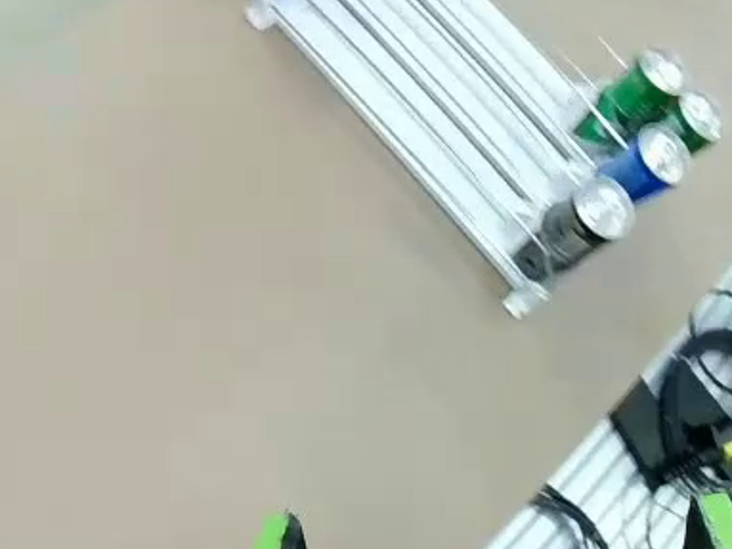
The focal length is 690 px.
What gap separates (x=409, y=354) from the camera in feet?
1.833

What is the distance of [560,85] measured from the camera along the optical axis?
69.0cm

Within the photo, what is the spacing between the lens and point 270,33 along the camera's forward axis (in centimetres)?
62.8

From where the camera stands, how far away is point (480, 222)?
23.93 inches

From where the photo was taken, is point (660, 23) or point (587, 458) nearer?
point (587, 458)

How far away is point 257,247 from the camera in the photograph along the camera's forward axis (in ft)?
1.827

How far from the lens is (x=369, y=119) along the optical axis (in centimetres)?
61.5

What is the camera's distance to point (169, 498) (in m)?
0.478

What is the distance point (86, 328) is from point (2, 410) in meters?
0.091

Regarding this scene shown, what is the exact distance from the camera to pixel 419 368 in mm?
556

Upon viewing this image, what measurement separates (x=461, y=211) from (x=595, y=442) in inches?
12.84

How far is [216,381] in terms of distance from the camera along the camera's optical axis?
1.689ft

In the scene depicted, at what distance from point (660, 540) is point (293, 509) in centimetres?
46.8

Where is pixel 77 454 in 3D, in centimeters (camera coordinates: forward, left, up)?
(47.2, 21.6, -12.8)

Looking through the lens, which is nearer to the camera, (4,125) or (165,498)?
(165,498)

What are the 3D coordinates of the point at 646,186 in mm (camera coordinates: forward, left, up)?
(523, -223, 74)

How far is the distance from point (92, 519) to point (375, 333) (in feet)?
0.868

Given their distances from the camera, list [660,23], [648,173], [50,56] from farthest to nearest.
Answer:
[660,23] → [50,56] → [648,173]

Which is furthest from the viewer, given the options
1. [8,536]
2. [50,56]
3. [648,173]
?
[50,56]

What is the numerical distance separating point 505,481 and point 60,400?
358mm

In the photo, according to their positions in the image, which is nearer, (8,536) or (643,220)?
(8,536)

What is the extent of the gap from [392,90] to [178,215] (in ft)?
0.749

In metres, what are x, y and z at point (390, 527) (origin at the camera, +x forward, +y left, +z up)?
(0.508, -0.017, -0.193)
